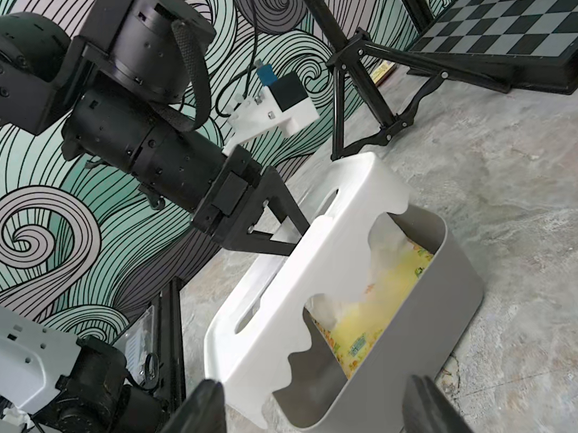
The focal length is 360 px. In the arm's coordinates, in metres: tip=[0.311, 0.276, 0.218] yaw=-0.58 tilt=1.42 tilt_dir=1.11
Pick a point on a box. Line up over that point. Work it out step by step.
Box: at (440, 319)
Spot straight below the gripper: below the image
Offset right in the image ≈ -0.007 m
Offset up in the image ≈ 0.121 m
Image right, in the arm's axes = (cos(yaw), sin(yaw)) = (cos(-0.58), sin(-0.58)) = (0.836, -0.548)
Image up, in the arm's axes = (-sin(yaw), cos(yaw)) = (0.548, 0.836)
Move = offset right * image right + offset up * image up = -0.007 * (0.836, -0.548) + 0.121 * (0.548, 0.836) = (0.060, 0.105) m
Goal = tip + move = (0.311, 0.276) + (0.060, 0.105) = (0.371, 0.381) m
Distance to move = sqrt(0.060^2 + 0.105^2) = 0.121 m
Already lined up (within 0.02 m)? 0.121 >= 0.02, so no
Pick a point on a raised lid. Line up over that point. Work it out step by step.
Raised lid: at (286, 312)
Spot straight below the gripper: below the image
Offset right in the image ≈ -0.076 m
Offset up in the image ≈ 0.097 m
Image right, in the arm's axes = (cos(yaw), sin(yaw)) = (cos(-0.58), sin(-0.58)) = (0.836, -0.548)
Image up, in the arm's axes = (-sin(yaw), cos(yaw)) = (0.548, 0.836)
Move = offset right * image right + offset up * image up = -0.076 * (0.836, -0.548) + 0.097 * (0.548, 0.836) = (-0.010, 0.123) m
Goal = tip + move = (0.311, 0.276) + (-0.010, 0.123) = (0.301, 0.399) m
Distance to move = sqrt((-0.010)^2 + 0.123^2) = 0.123 m
Already lined up (within 0.02 m)? 0.123 >= 0.02, so no
